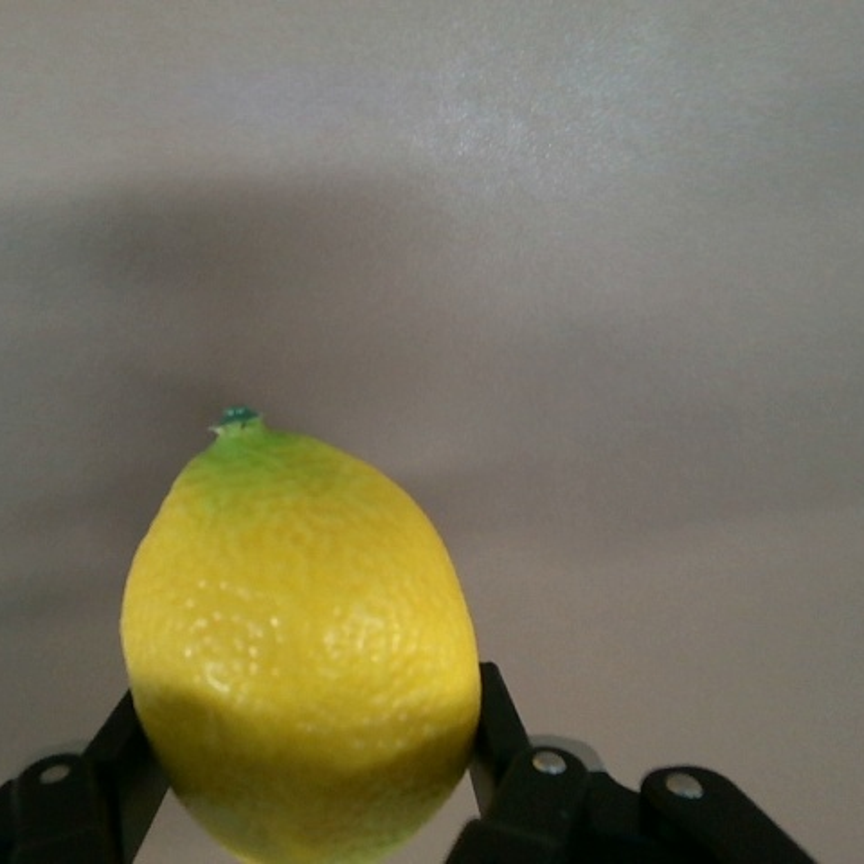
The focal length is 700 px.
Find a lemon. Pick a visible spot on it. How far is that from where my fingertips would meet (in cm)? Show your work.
Where the fingertips would meet: pixel (322, 688), depth ~ 16.4 cm
Lemon: pixel (301, 657), depth ~ 11.4 cm
Ahead = object depth - fingertip depth = 11.4 - 16.4 = -5.0 cm
Right of the fingertips ~ 0.0 cm
Down from the fingertips ~ -2.3 cm
Distance = sqrt(ahead**2 + right**2 + down**2) = sqrt((-5.0)**2 + 0.0**2 + (-2.3)**2) = 5.5 cm
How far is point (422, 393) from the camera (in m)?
0.242
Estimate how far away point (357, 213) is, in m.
0.223
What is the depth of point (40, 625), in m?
0.276
